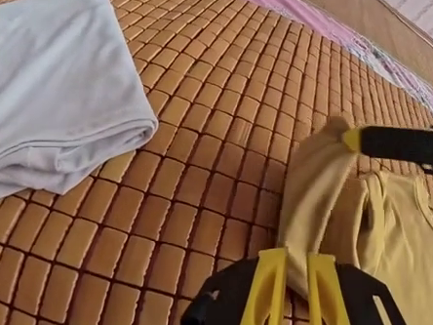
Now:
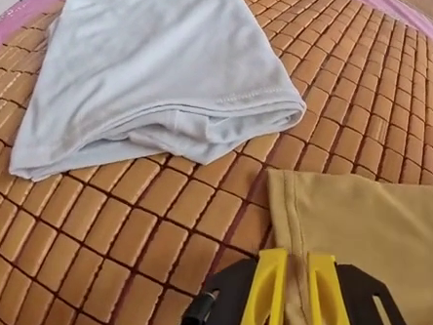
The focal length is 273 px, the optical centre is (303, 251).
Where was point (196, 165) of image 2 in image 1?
[55, 196]
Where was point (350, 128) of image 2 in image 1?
[210, 135]
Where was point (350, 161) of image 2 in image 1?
[207, 169]
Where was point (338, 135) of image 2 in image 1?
[196, 144]
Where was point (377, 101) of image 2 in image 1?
[243, 103]
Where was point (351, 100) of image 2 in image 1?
[214, 105]
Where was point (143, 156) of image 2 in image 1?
[11, 194]
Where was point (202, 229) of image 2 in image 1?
[62, 260]
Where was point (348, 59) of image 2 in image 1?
[218, 62]
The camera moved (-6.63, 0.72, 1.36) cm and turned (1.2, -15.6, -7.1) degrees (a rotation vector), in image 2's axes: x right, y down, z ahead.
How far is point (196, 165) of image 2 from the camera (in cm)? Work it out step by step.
In image 1: (55, 196)
Lens distortion: too large to triangulate
Estimated depth ≈ 23.6 cm
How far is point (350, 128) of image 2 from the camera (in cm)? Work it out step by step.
In image 1: (210, 135)
Lens distortion: too large to triangulate
Estimated depth ≈ 30.6 cm
